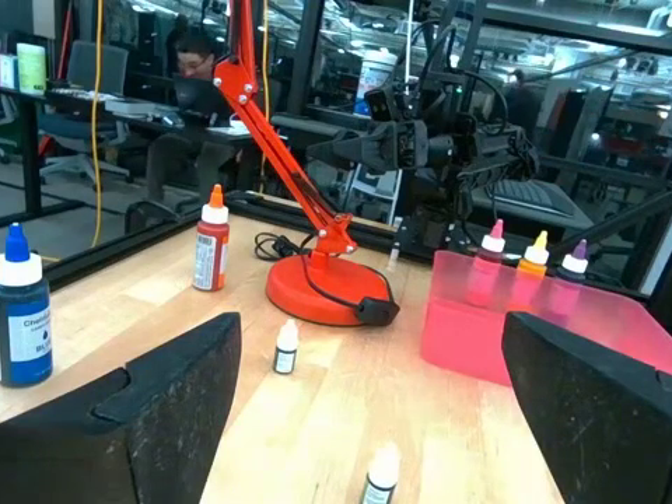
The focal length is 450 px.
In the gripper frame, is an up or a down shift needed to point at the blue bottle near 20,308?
down

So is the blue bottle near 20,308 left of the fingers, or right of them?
left

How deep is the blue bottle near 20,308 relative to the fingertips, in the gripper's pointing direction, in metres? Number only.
0.177

